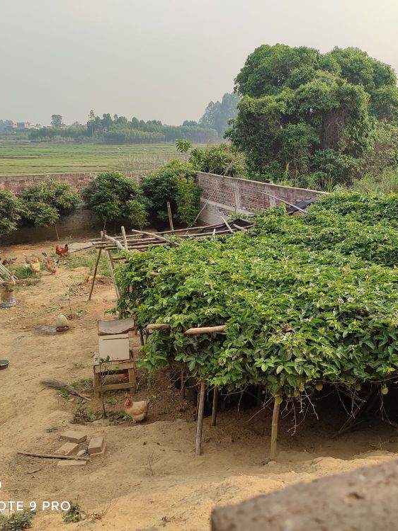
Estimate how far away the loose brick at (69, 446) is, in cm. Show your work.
Endpoints: (56, 453), (85, 436)
Physical size: about 37.7 cm
Size in pixels = sqrt((85 - 56)^2 + (453 - 436)^2) = 34 px
Focal length: about 470 px
Distance = focal length * physical size / size in pixels = 470 * 37.7 / 34 = 521.1 cm
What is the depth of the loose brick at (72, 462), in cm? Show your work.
Endpoints: (57, 463), (87, 461)
Physical size: about 32.5 cm
Size in pixels = sqrt((87 - 57)^2 + (463 - 461)^2) = 30 px
Distance = focal length * physical size / size in pixels = 470 * 32.5 / 30 = 509.2 cm
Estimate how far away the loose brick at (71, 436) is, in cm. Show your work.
Endpoints: (60, 434), (87, 438)
Physical size: about 32.4 cm
Size in pixels = sqrt((87 - 60)^2 + (438 - 434)^2) = 27 px
Distance = focal length * physical size / size in pixels = 470 * 32.4 / 27 = 564.0 cm
